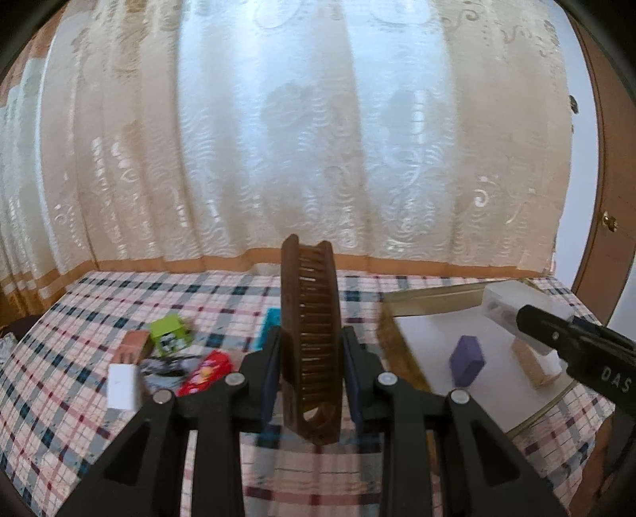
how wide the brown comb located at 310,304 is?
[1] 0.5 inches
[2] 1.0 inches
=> 2
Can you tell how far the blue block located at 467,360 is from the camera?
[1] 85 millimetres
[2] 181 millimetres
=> 2
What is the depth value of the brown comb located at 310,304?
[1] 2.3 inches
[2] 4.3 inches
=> 2
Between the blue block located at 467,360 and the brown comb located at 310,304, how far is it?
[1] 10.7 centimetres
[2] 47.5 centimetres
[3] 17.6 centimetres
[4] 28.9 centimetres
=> 3
